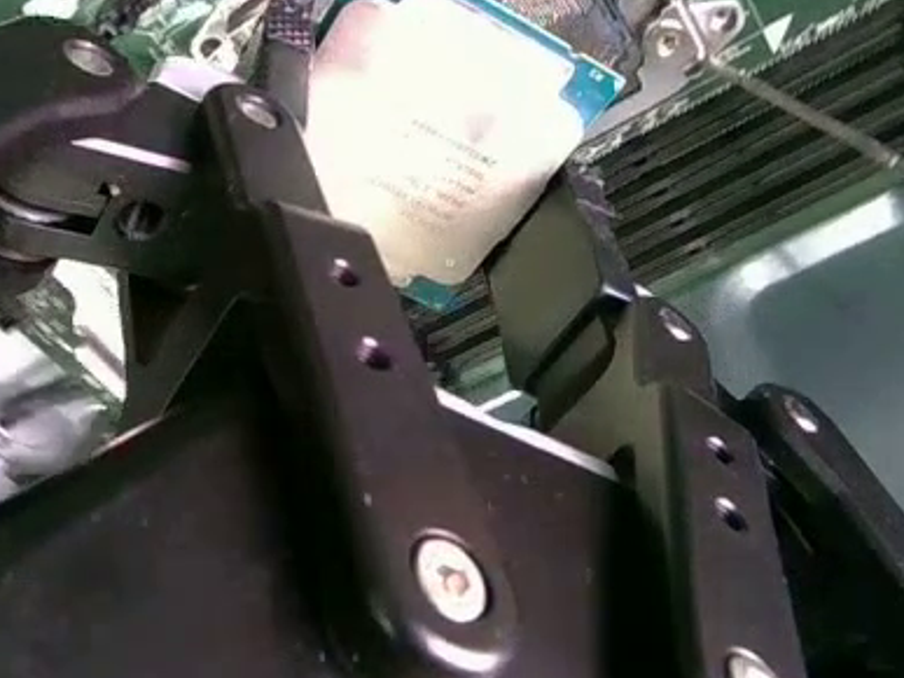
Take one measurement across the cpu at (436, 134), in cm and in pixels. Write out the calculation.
Actual span ≈ 4.2 cm
Edge pixels: (312, 61), (539, 195)
Span in pixels = √((539 - 312)² + (195 - 61)²) = 264 px
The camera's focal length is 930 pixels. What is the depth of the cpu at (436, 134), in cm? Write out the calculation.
Distance from the camera = focal length × actual span / span in pixels = 930 × 4.2 / 264 = 14.8 cm
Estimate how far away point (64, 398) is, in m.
0.283
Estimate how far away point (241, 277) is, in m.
0.089
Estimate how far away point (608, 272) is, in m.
0.128
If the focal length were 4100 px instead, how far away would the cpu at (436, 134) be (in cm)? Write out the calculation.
Distance from the camera = focal length × actual span / span in pixels = 4100 × 4.2 / 264 = 65.2 cm
